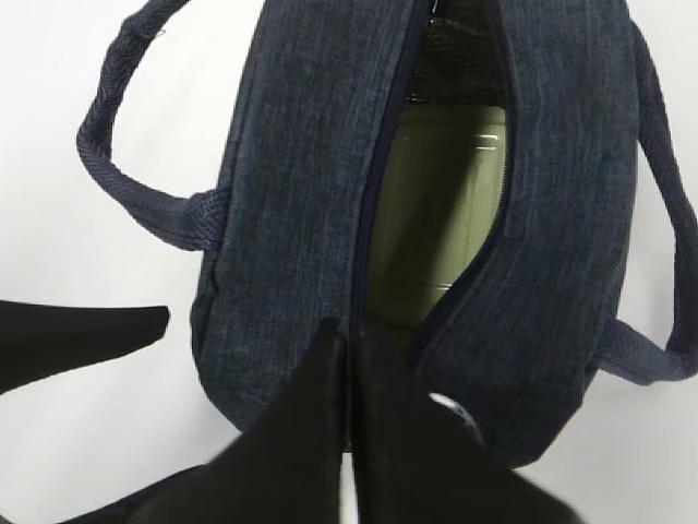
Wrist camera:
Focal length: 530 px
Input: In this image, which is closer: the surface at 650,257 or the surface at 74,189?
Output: surface at 650,257
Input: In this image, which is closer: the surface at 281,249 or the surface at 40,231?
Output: surface at 281,249
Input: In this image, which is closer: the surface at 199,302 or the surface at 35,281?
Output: surface at 199,302
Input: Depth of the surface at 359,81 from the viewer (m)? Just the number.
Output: 0.161
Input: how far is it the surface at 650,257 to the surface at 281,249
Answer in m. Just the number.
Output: 0.253
